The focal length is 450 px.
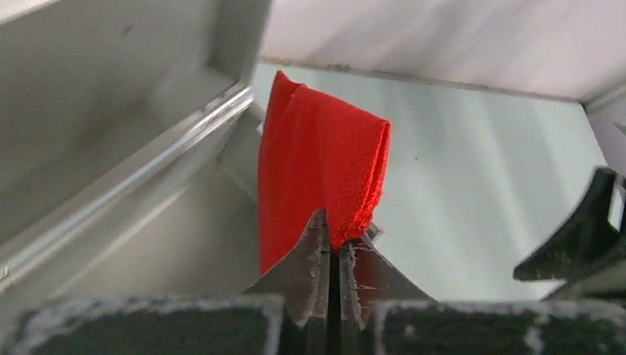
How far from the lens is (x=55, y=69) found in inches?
9.17

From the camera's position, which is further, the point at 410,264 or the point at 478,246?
the point at 478,246

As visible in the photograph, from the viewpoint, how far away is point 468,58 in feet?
2.037

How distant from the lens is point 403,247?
513mm

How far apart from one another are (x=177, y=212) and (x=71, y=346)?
39.9cm

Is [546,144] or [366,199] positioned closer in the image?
[366,199]

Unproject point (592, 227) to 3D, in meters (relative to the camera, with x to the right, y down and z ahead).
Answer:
(0.233, 0.042, 0.353)

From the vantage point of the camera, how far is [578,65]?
69.5 centimetres

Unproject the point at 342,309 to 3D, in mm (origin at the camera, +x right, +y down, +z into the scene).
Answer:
(5, 22, 75)

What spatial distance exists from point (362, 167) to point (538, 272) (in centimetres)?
32.2

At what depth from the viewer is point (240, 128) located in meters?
0.392

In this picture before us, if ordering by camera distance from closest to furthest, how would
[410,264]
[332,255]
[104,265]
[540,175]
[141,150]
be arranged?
[332,255]
[141,150]
[104,265]
[410,264]
[540,175]

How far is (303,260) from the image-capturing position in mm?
101

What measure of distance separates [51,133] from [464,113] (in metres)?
0.546

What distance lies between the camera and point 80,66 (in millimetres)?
246

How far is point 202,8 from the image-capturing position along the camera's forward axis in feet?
0.952

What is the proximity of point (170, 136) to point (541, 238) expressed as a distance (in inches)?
21.04

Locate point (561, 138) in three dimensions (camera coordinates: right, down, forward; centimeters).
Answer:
(43.1, -6.7, 73.6)

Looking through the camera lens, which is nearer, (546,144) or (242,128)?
(242,128)

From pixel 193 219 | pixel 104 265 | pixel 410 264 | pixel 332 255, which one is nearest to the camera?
pixel 332 255

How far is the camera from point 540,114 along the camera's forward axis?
74.0cm

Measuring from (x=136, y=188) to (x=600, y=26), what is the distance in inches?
25.25
